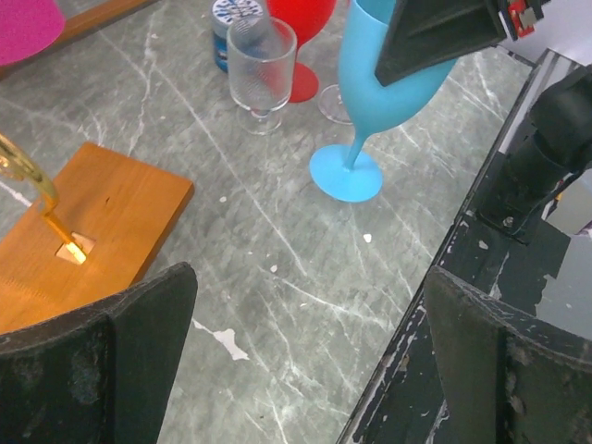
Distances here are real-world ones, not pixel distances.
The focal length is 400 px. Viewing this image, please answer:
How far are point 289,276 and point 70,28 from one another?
400mm

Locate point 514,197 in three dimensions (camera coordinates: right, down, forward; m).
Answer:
(0.258, -0.029, 0.450)

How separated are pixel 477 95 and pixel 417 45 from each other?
1.232ft

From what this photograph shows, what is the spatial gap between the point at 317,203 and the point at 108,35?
0.35 m

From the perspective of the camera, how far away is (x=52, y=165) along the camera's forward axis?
42.8cm

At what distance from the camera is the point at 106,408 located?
0.09 m

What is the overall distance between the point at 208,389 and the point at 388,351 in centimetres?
16.5

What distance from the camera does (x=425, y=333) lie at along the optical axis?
382 millimetres

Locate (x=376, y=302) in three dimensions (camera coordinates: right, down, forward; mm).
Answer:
(81, 80, 392)

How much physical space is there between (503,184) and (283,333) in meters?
0.31

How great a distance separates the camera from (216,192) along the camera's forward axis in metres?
0.43

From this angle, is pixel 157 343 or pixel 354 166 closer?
pixel 157 343

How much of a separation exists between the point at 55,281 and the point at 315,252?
232 mm

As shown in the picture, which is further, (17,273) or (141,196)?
(141,196)

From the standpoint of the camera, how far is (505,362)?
3.12 inches

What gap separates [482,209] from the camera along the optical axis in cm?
44.7

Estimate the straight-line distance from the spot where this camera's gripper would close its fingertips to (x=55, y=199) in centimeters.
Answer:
20.6

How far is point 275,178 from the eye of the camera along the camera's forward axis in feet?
1.47

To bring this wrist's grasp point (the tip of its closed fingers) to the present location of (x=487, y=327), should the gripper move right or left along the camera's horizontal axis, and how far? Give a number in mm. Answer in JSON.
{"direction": "right", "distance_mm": 39}

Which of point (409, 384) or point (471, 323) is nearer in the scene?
point (471, 323)

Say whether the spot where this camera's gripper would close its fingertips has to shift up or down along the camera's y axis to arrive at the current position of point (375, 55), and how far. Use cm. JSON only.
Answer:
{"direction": "up", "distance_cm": 12.8}

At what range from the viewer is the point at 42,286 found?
0.35 metres

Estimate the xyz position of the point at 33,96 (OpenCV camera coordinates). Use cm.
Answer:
(-29.3, -14.1, 46.7)

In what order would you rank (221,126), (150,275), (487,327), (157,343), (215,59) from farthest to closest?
(215,59) > (221,126) > (150,275) > (157,343) > (487,327)

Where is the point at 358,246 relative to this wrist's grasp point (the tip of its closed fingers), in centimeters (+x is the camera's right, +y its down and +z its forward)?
(6.2, 0.7, 27.0)

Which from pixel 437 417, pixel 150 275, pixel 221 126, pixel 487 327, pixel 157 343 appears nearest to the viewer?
pixel 487 327

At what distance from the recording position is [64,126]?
1.486 ft
